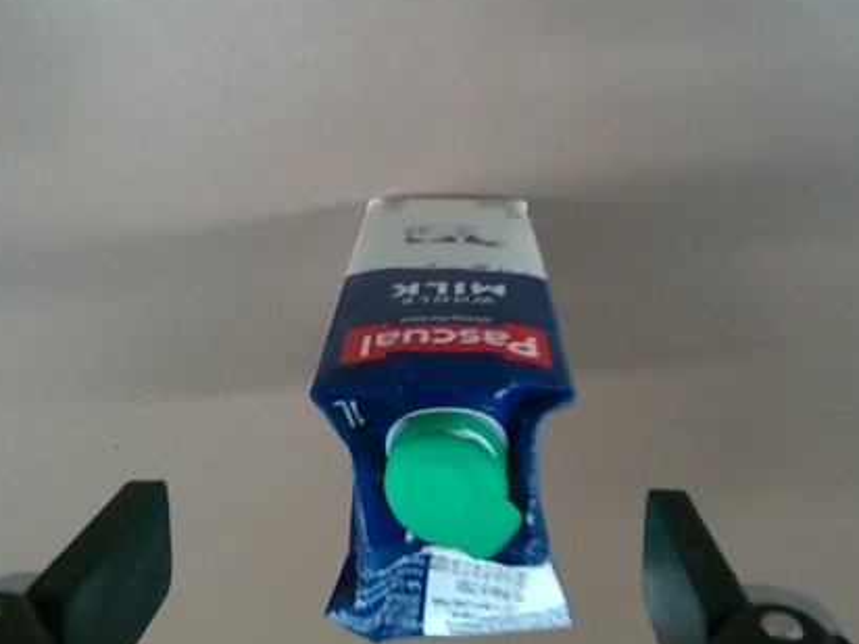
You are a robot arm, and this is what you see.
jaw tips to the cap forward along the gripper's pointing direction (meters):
0.028
